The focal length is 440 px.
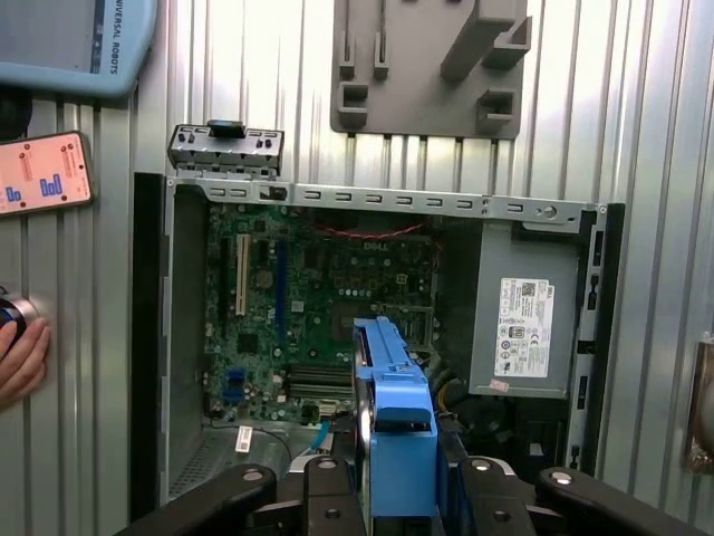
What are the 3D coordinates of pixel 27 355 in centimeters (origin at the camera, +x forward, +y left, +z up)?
(46.6, 35.2, -8.8)

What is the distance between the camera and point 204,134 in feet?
1.169

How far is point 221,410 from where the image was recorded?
0.486 meters

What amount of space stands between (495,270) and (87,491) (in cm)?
52.2

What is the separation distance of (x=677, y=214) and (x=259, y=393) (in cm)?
51.3

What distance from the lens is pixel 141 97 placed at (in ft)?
1.553

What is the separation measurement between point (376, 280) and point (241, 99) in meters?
0.245

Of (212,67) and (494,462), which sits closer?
(494,462)

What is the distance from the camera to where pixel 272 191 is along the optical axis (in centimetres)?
31.6

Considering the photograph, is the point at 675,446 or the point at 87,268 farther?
the point at 675,446

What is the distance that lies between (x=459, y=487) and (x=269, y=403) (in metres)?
0.406

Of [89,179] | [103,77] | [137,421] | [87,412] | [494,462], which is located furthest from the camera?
[87,412]

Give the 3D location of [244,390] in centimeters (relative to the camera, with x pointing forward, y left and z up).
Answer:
(48.2, 12.2, -12.7)

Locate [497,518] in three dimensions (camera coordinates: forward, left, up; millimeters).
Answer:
(90, -29, -50)

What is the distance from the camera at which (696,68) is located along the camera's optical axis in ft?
1.593

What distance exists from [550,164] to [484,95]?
11.2 cm

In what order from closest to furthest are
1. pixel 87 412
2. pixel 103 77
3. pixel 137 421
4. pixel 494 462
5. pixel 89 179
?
1. pixel 494 462
2. pixel 137 421
3. pixel 103 77
4. pixel 89 179
5. pixel 87 412

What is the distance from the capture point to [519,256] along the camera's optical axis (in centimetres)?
33.8

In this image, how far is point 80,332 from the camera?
0.496 metres

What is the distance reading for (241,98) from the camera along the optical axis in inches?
18.78

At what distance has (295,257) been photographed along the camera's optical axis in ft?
1.555

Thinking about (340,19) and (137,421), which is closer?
(137,421)

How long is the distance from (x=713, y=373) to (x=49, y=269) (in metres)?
0.761
